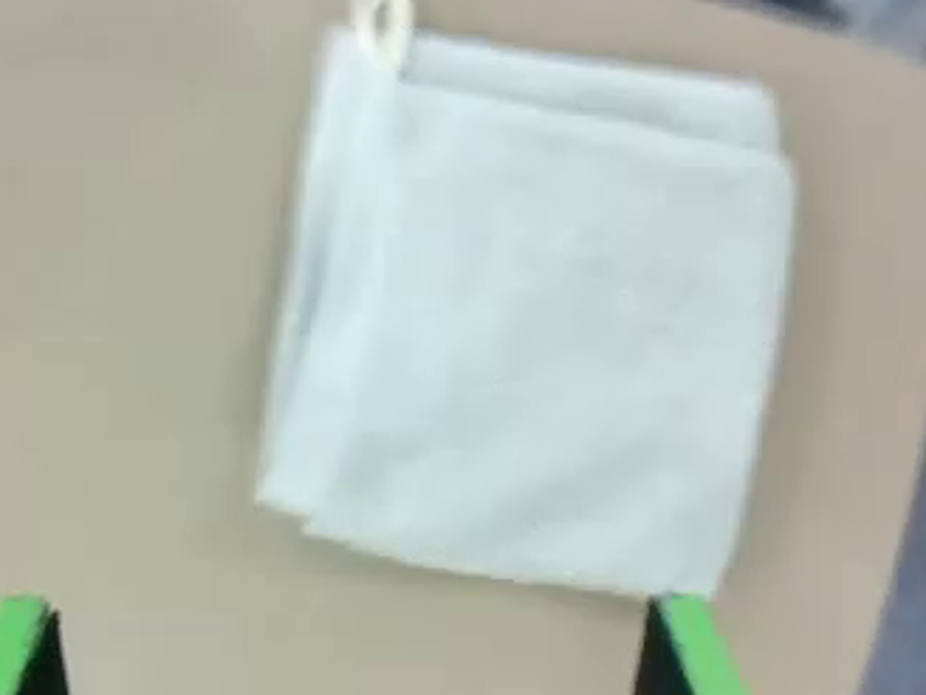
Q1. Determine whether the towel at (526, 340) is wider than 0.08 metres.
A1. Yes.

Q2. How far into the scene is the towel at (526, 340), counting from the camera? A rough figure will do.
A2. 14 inches.

